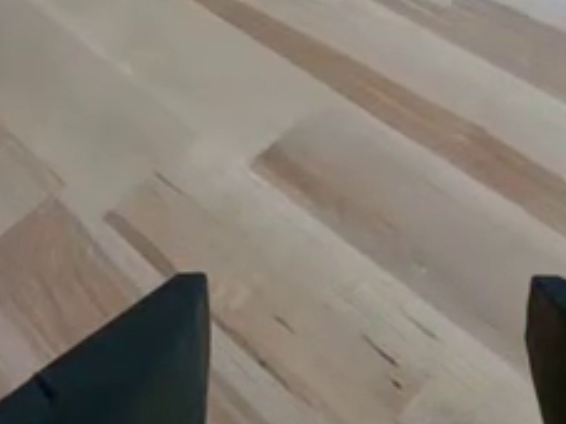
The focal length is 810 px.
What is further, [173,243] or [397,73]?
[397,73]

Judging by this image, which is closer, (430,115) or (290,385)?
(290,385)

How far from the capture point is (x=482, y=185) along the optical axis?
0.259 metres

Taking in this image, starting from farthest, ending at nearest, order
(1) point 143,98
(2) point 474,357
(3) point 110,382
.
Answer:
(1) point 143,98
(2) point 474,357
(3) point 110,382

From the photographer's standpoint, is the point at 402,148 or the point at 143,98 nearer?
the point at 402,148

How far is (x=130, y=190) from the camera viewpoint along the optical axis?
0.280 m

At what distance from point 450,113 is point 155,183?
104 millimetres

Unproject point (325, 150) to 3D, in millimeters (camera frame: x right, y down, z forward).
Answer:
(15, -21, 277)

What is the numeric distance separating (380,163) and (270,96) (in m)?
0.052

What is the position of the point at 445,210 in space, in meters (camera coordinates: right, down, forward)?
(0.051, -0.001, 0.256)

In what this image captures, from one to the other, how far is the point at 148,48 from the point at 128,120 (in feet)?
0.122

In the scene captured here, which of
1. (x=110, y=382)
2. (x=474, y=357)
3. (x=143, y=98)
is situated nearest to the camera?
(x=110, y=382)

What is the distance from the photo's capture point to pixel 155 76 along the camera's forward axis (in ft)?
1.017

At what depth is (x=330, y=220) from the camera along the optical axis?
0.856 ft

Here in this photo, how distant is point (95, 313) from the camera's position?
25.5cm

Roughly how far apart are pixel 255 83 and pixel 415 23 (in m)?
0.065

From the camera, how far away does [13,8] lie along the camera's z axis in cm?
34.6

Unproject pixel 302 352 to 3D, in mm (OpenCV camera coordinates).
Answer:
(6, 40, 237)

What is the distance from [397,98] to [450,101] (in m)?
0.018

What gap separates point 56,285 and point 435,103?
141mm

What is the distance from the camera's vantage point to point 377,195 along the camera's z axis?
0.263 metres

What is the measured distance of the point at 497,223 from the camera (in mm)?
251

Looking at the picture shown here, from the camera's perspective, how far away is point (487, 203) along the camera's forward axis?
255 mm
